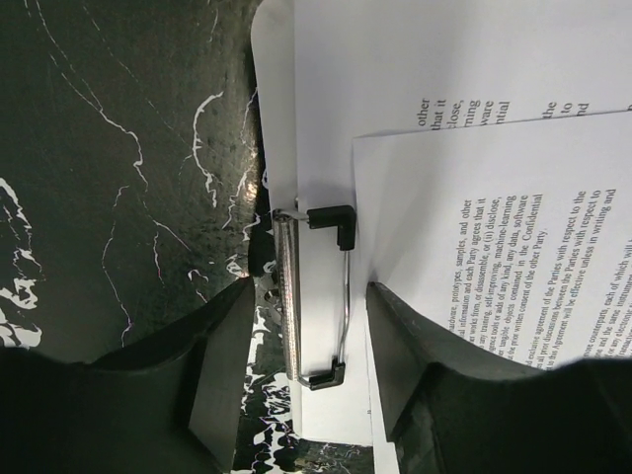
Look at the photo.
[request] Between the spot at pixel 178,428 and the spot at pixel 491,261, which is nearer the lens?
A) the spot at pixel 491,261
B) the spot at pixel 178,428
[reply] B
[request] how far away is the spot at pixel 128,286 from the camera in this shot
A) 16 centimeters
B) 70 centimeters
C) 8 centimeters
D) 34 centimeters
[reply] A
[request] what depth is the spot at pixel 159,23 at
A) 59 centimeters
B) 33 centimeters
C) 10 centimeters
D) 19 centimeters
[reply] C
